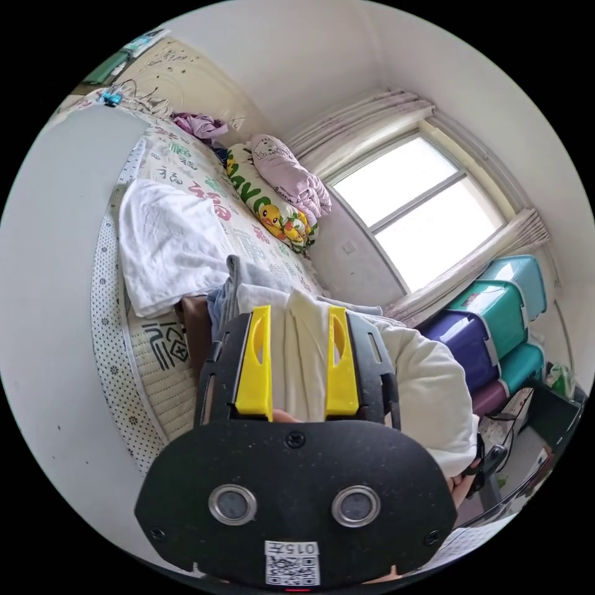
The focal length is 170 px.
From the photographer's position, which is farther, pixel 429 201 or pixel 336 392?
pixel 429 201

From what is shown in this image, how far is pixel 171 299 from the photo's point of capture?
0.231 m

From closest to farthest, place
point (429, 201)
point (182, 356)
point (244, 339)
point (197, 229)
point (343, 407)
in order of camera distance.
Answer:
point (343, 407), point (244, 339), point (182, 356), point (197, 229), point (429, 201)

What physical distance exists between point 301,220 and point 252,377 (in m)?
1.253

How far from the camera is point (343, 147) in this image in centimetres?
136.6

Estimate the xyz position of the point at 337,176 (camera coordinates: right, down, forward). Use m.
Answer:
(0.441, -1.461, 1.694)

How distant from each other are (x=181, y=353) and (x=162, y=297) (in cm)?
9.6

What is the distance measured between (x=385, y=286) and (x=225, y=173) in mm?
1572

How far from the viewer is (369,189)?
1647 mm

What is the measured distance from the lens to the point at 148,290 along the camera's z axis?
0.214 m

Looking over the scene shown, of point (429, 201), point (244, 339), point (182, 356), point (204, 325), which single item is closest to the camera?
point (244, 339)

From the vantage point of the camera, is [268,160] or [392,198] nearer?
[268,160]

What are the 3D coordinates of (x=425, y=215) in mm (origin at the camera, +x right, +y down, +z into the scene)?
(1298, -888, 1392)

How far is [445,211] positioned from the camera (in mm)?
1292

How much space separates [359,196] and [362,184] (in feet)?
0.595

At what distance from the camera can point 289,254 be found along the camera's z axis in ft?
3.919

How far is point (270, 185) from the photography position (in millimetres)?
1041

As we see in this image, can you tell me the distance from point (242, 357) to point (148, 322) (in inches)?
9.60

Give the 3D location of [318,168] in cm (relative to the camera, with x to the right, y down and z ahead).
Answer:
(20.0, -138.0, 148.6)

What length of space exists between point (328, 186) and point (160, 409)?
2.102 meters

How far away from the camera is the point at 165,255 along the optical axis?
0.268 m

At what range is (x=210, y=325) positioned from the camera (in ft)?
0.957

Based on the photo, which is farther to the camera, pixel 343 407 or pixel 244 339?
pixel 244 339
